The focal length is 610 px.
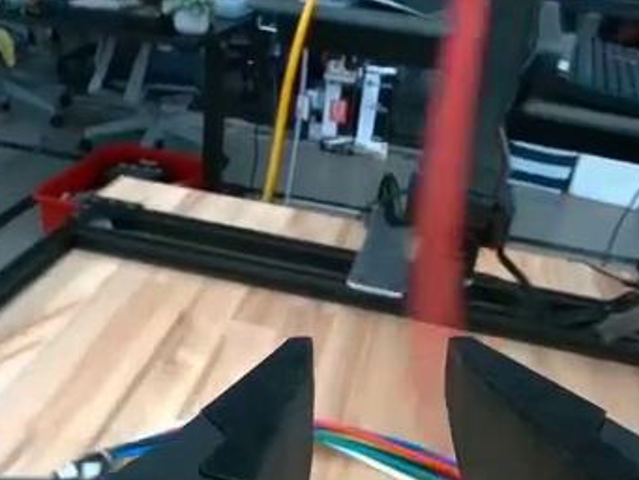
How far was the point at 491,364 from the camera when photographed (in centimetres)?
8.9

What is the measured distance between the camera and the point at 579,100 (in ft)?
2.87

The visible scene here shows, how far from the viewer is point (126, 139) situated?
10.134 feet

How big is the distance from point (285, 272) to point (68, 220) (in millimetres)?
237

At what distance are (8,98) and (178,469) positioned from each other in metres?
3.89

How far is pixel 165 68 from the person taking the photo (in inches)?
116.13

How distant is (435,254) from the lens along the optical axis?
1.828 ft

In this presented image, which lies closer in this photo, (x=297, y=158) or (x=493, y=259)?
(x=493, y=259)

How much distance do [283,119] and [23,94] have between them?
291.1 centimetres

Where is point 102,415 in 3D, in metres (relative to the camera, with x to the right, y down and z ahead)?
(-0.154, 0.124, 0.421)

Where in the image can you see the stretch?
(458, 124)

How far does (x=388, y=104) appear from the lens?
355.3cm

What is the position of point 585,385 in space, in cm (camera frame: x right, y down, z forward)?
(22.7, 12.4, 51.6)

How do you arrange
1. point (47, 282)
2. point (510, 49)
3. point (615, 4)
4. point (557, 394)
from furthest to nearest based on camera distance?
point (615, 4)
point (47, 282)
point (510, 49)
point (557, 394)

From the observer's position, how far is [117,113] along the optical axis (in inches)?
134.22

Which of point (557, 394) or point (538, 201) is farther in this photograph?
point (538, 201)

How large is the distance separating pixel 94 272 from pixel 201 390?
0.20m

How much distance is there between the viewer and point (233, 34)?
2.01 m
